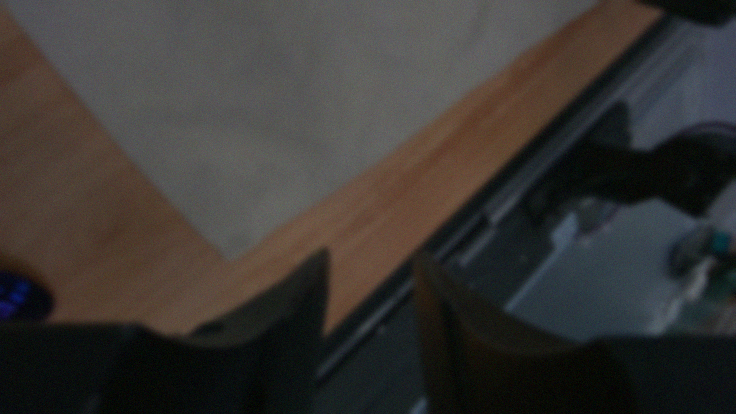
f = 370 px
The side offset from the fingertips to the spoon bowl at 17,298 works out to 19 cm to the left.
